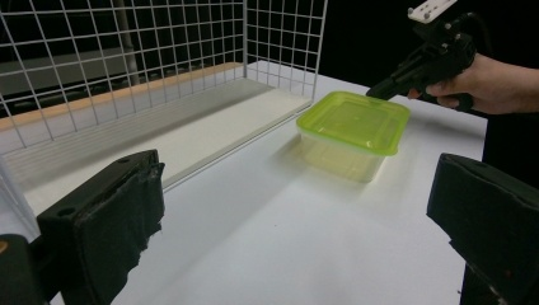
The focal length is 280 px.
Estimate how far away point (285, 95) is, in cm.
47.4
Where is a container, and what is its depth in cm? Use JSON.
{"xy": [352, 120], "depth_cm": 35.8}
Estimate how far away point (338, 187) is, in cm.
29.9
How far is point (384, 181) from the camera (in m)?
0.31
